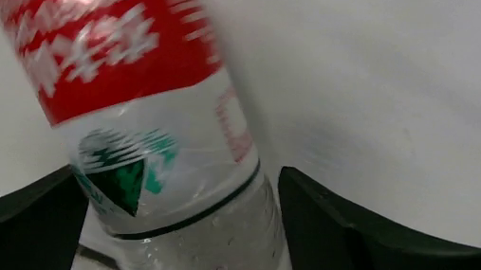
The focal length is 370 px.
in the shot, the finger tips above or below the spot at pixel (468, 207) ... above
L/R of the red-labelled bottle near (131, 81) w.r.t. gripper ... left
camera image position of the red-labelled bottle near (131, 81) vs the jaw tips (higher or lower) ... higher
